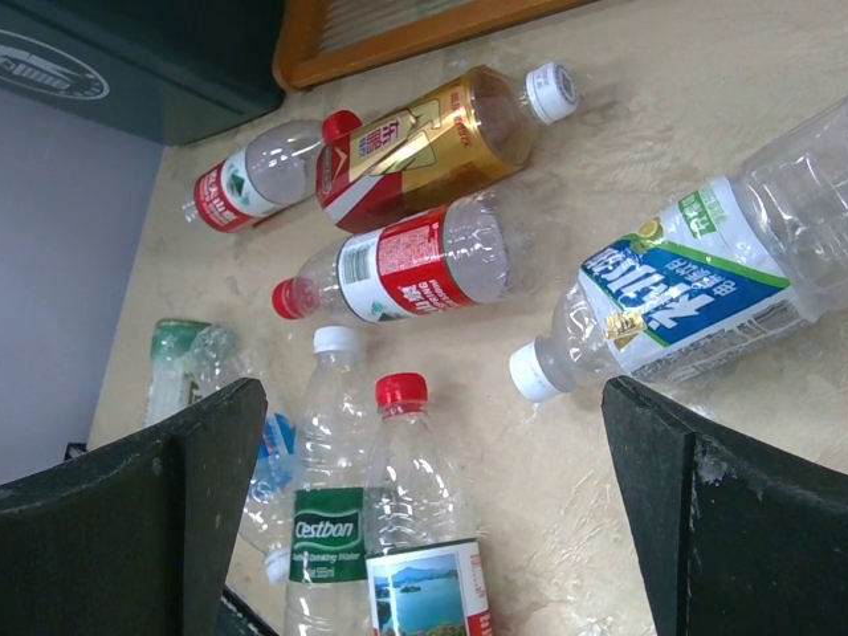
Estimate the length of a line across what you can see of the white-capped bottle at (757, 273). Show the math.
Physical size ≈ 6.5 cm
Edge pixels: (704, 186), (792, 330)
Apparent size = sqrt((792 - 704)^2 + (330 - 186)^2) = 169 px
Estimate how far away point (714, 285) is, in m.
0.215
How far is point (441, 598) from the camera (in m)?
0.288
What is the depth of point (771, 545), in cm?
7.5
